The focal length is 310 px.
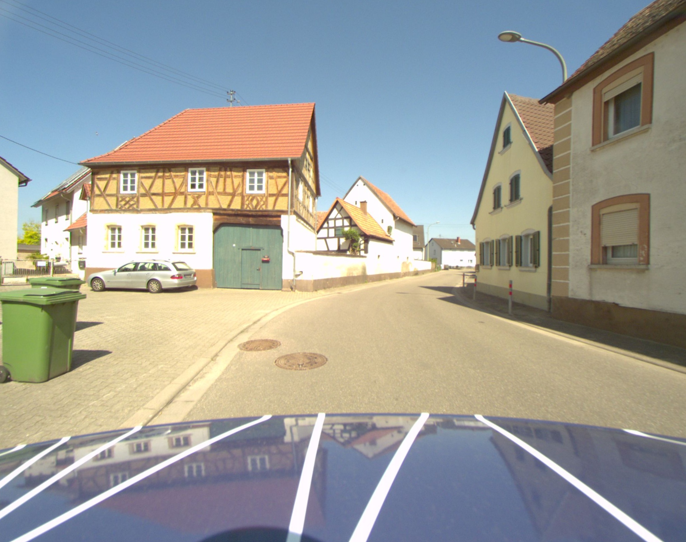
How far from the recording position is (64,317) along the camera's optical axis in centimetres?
358

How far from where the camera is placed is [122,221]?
49.5ft

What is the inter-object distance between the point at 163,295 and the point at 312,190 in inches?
440

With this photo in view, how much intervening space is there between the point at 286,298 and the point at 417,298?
569 centimetres

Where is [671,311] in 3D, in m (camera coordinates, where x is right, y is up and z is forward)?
(5.93, -0.72, 6.06)

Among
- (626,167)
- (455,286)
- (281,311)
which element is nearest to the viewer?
(626,167)

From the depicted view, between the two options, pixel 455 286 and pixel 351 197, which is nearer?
pixel 455 286

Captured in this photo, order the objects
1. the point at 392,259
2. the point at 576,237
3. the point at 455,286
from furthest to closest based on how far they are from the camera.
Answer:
the point at 392,259, the point at 455,286, the point at 576,237

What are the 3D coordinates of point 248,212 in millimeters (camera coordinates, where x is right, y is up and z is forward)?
(-4776, 2893, 14759)

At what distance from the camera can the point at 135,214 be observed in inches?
593

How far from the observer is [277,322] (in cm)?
824

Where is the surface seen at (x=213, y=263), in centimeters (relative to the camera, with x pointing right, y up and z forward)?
(-671, 38, 1514)

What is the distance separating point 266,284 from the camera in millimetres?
15130

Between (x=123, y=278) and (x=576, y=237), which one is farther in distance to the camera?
(x=123, y=278)

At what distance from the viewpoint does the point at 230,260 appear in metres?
15.2

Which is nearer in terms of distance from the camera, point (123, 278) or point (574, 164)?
point (574, 164)

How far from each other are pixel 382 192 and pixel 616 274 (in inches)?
1056

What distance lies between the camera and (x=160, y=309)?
30.5ft

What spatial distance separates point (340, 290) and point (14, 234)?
67.1ft

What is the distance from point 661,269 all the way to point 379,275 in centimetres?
1825

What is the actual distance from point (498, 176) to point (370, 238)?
32.1ft

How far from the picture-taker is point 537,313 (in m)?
10.2

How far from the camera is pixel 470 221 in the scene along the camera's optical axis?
17.8 m
